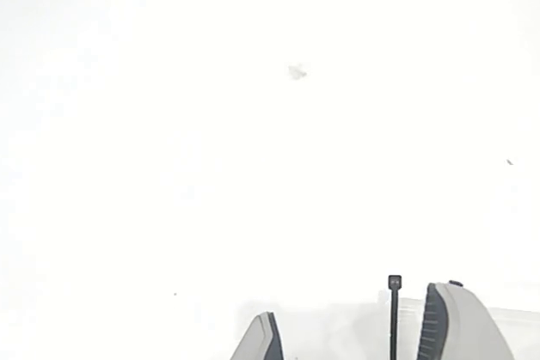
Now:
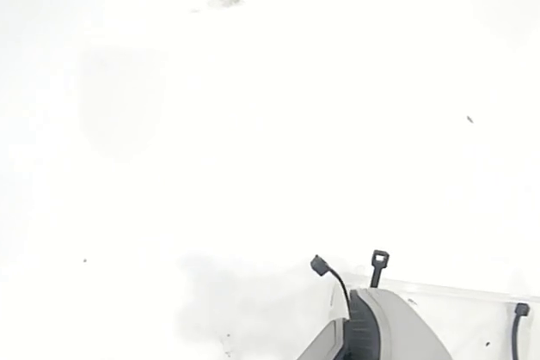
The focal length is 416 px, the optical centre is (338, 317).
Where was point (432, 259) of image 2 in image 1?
[479, 286]
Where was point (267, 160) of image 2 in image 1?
[329, 203]
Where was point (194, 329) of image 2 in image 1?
hidden
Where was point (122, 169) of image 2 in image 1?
[205, 214]
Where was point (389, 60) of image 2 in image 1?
[435, 115]
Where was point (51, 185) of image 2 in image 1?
[145, 228]
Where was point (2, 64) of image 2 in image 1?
[107, 129]
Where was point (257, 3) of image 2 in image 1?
[320, 74]
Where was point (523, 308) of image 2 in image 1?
out of view
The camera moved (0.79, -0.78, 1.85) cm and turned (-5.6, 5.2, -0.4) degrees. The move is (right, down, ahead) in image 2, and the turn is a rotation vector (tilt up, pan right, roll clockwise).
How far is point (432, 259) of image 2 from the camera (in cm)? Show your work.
Same point in image 1: (479, 286)
Lens distortion: small
Corrected for the turn = (479, 286) rotated by (5.6, -5.2, 0.4) degrees = (440, 247)
Disparity in y = 247 - 259 = -12 px
Pixels from centre = 247 - 317 = -70 px
Depth = (focal length · move down - pixels from centre · move ahead) / disparity = (416 · (-0.78) - (-70) · 1.85) / (-12) = (-324.48 - (-129.5)) / (-12) = -194.98 / (-12) = 16.2 cm
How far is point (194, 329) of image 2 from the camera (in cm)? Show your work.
Same point in image 1: hidden, so can't triangulate
Depth ≈ 16.6 cm
